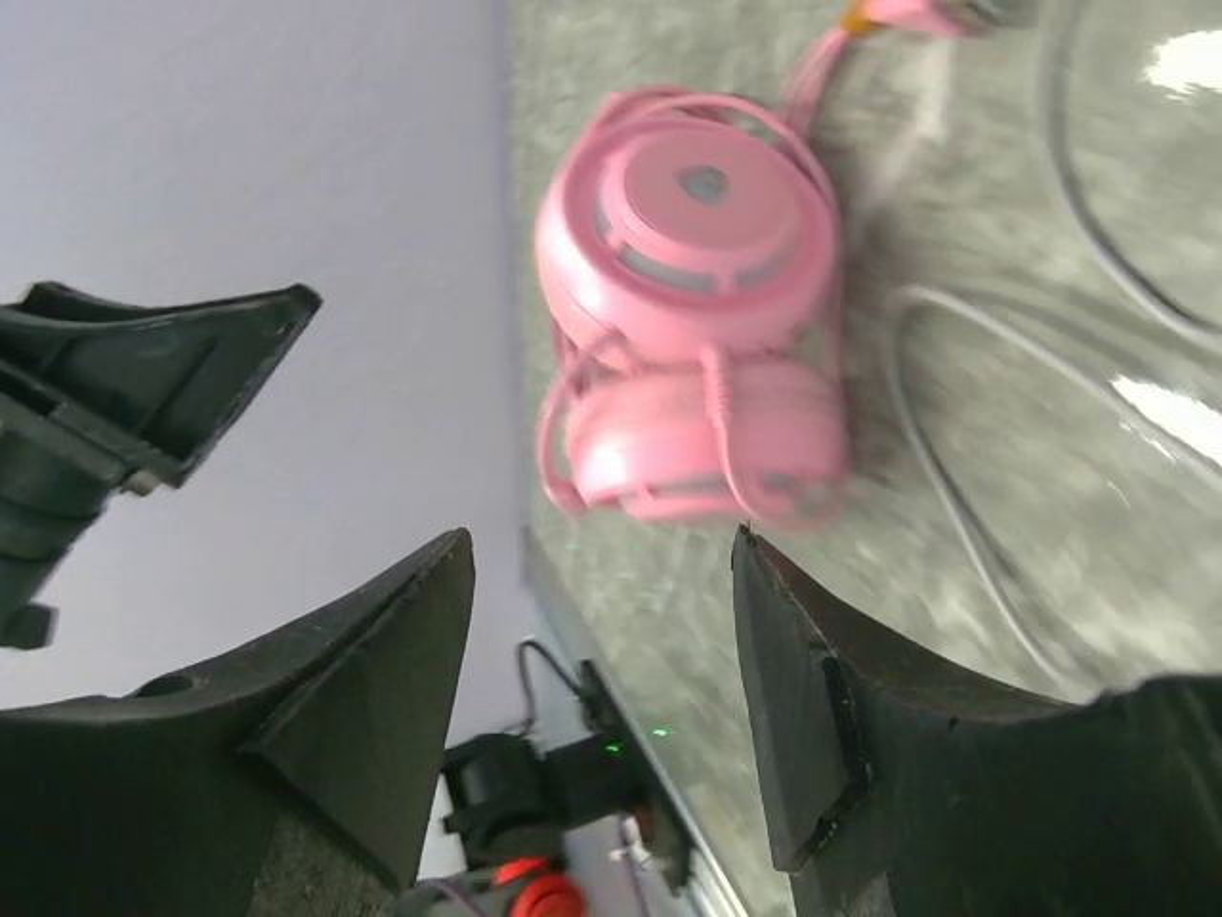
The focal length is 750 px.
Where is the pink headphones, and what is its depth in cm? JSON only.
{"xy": [690, 230], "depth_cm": 23.6}
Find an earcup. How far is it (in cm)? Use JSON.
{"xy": [642, 449], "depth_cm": 24.5}
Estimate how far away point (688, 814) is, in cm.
52.1
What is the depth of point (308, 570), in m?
0.747
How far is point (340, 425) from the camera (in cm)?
69.6
